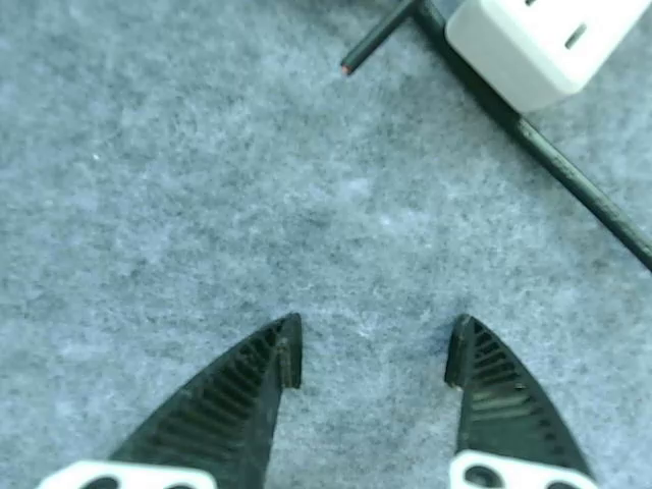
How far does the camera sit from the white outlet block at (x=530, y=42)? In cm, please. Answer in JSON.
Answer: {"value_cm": 10.5}
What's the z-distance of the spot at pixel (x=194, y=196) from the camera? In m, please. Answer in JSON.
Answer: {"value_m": 0.138}
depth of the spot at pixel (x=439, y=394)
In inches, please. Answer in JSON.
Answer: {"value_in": 5.8}
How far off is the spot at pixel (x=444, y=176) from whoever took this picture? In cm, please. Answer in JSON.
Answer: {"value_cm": 14.0}
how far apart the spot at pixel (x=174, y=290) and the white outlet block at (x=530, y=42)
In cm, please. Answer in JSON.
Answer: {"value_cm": 11.7}
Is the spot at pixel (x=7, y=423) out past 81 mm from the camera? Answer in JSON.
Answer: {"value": true}
